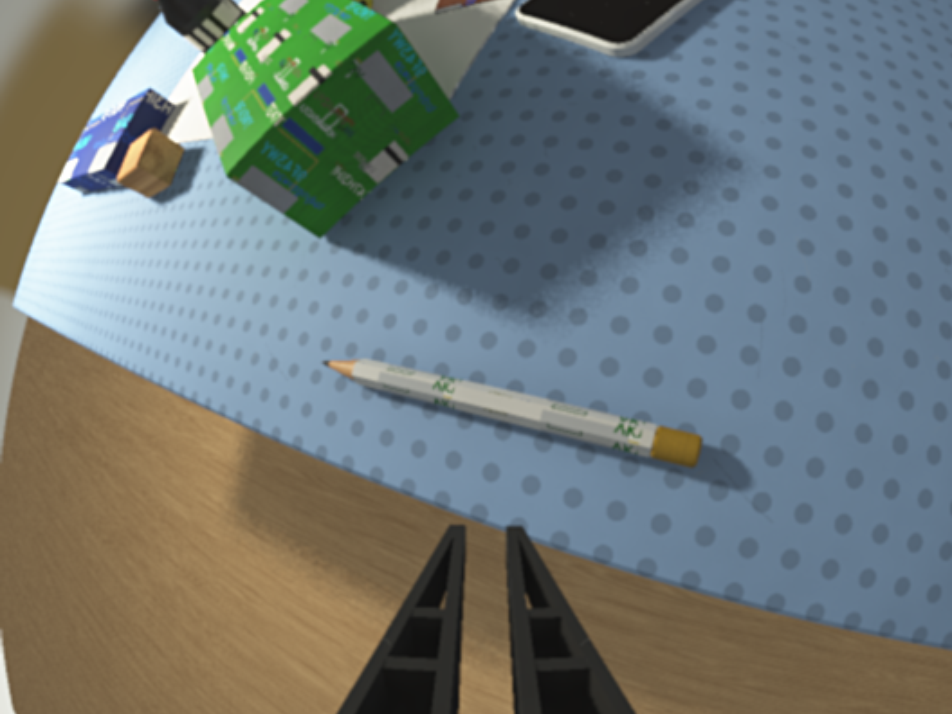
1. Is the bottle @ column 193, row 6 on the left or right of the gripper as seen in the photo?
left
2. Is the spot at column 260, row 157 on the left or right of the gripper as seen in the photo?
left
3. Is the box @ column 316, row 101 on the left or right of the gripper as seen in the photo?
left
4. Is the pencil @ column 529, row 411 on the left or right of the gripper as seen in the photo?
right
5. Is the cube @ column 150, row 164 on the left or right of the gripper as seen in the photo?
left
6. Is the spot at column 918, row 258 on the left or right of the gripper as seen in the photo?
right
